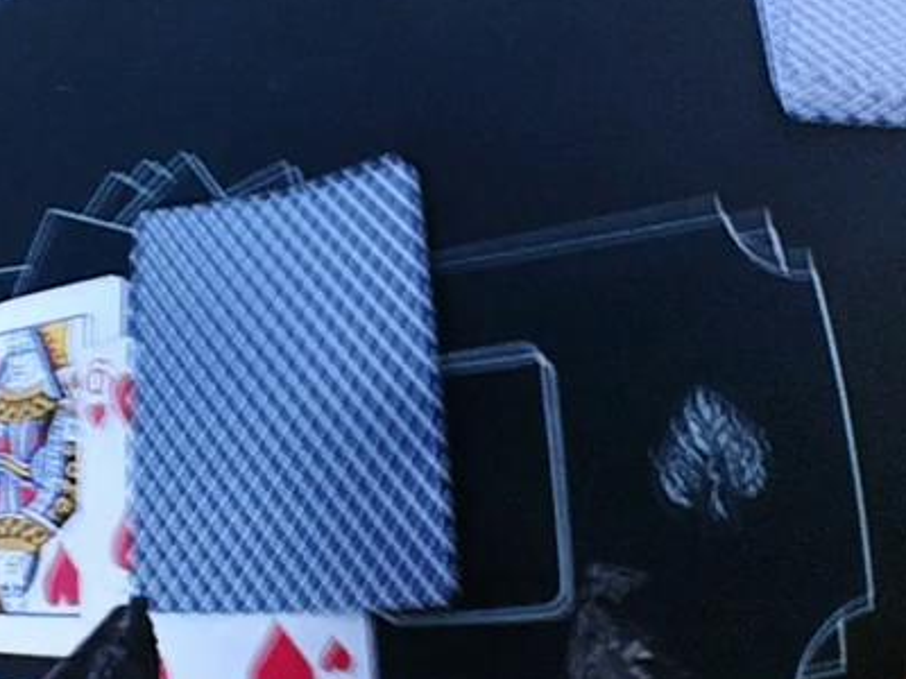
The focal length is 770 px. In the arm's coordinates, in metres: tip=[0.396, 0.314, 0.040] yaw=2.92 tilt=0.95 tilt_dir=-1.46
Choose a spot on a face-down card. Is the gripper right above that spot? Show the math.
Face-down card: pixel (284, 385)
Going straight down, the gripper lands at: (435, 630)
Offset right in the picture ≈ -0.028 m
Offset up in the picture ≈ 0.046 m
Picture right, in the arm's axes = (cos(yaw), sin(yaw)) = (cos(2.92), sin(2.92)) = (-0.976, 0.220)
Picture up, in the arm's axes = (-sin(yaw), cos(yaw)) = (-0.220, -0.976)
Move = offset right * picture right + offset up * picture up = -0.028 * (-0.976, 0.220) + 0.046 * (-0.220, -0.976) = (0.017, -0.051) m
New position = tip + move = (0.396, 0.314) + (0.017, -0.051) = (0.413, 0.263) m
Distance to move = sqrt(0.017^2 + (-0.051)^2) = 0.054 m
Lined up (within 0.02 m)? 0.054 >= 0.02, so no
